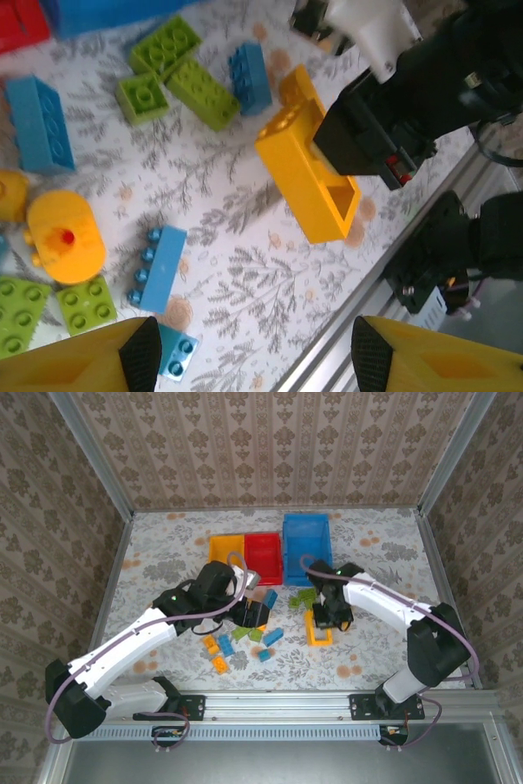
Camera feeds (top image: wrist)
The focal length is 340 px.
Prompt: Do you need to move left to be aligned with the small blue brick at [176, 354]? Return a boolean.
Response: True

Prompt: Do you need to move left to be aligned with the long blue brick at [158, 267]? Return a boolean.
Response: True

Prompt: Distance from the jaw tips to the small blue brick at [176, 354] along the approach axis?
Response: 10.4 centimetres.

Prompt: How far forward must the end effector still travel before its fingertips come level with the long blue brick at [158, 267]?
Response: 13.3 centimetres.

